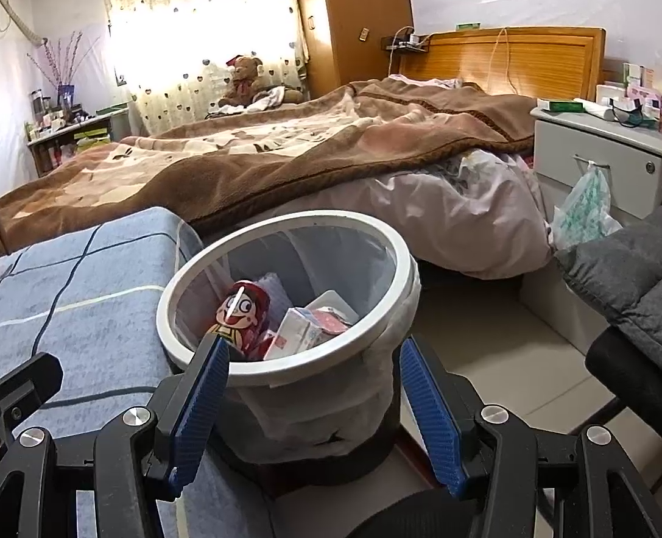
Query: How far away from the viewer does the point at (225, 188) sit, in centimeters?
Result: About 73.8 centimeters.
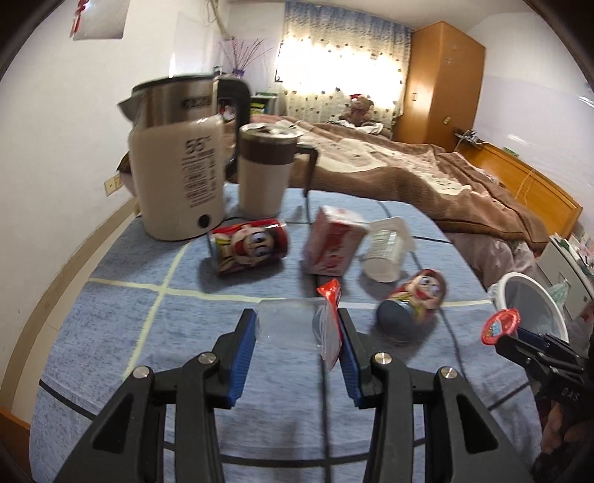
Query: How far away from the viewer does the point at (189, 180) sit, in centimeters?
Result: About 24.8 centimeters.
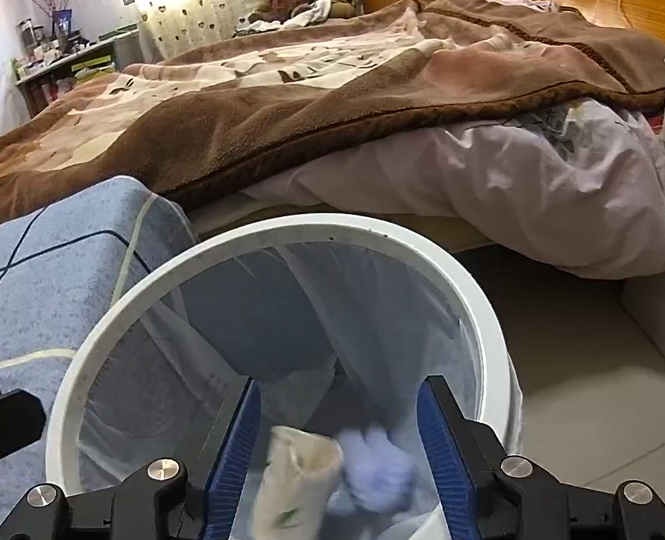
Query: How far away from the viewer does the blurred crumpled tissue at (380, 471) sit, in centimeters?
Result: About 25.8 centimeters.
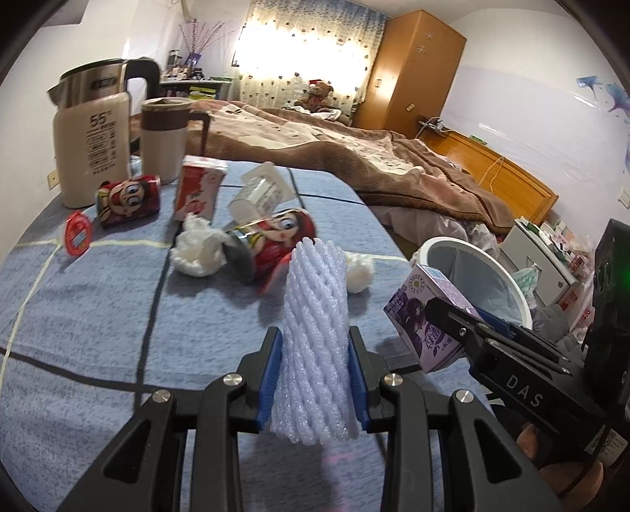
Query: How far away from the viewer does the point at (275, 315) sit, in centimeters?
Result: About 19.9 centimeters.
